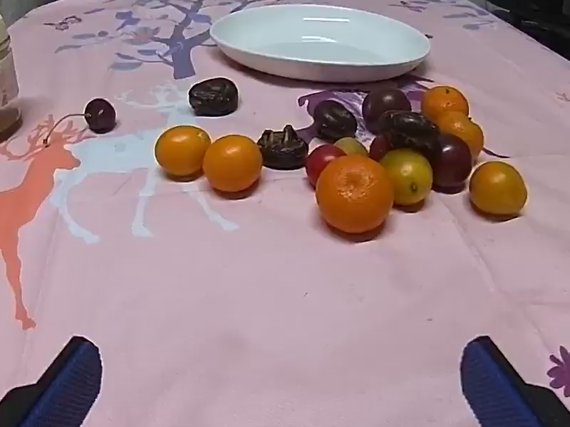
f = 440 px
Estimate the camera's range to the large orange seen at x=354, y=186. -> ~0.243m.
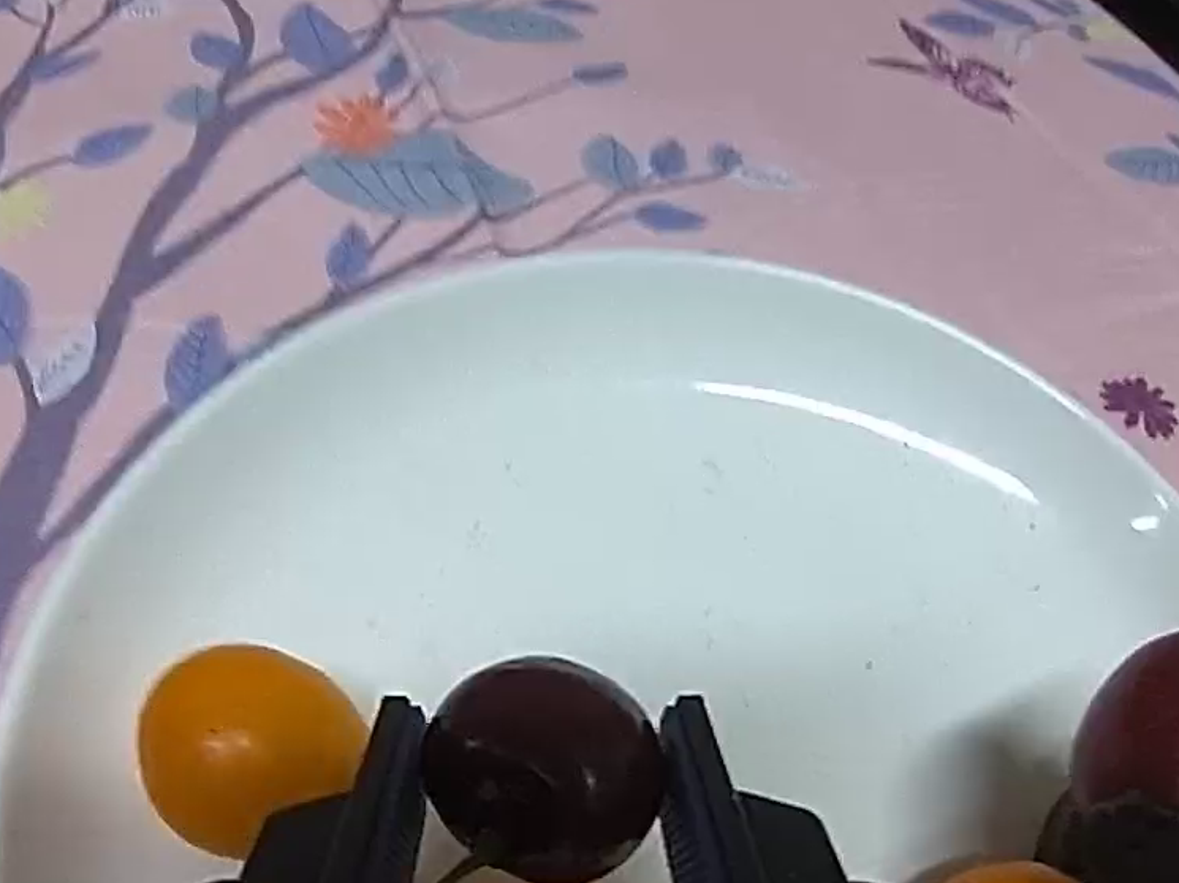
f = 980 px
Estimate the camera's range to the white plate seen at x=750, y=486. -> ~0.215m.
